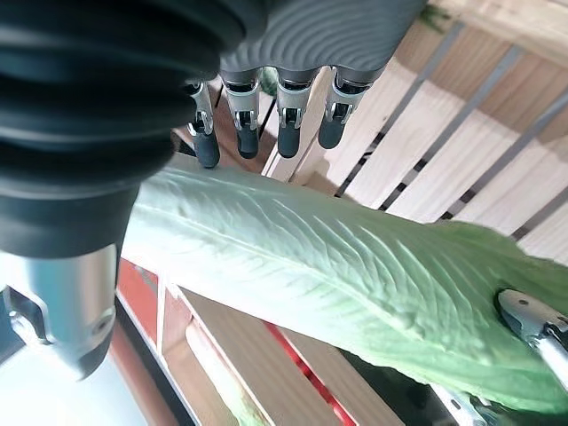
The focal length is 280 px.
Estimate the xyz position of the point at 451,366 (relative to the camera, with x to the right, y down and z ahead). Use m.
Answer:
(0.095, 0.074, 0.149)

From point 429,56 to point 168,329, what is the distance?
0.70m

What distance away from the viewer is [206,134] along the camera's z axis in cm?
16.0

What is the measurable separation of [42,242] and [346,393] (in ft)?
1.41

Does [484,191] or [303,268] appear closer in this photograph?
[303,268]

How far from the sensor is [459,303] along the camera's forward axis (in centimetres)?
14.8

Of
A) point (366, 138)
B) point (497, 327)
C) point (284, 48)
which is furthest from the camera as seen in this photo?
point (366, 138)

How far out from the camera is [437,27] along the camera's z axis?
16.13 inches

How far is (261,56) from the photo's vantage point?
8.6cm

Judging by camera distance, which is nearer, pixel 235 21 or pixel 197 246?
pixel 235 21

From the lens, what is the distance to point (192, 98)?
7.0cm

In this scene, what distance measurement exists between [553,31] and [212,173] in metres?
0.35

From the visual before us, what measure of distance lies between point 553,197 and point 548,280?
31.1 cm

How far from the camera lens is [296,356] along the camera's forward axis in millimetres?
410

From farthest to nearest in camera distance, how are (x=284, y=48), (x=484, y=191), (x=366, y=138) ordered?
(x=366, y=138)
(x=484, y=191)
(x=284, y=48)

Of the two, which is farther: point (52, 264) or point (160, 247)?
point (160, 247)

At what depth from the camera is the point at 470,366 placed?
0.15 meters

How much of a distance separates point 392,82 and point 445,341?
17.57 inches

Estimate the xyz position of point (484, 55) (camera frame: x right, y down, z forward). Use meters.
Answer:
(0.290, -0.231, 0.383)

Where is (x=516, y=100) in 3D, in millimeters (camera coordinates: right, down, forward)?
(328, -167, 377)

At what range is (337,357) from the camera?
42.4 centimetres

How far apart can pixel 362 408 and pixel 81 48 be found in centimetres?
46.1

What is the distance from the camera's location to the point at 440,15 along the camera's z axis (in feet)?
1.22
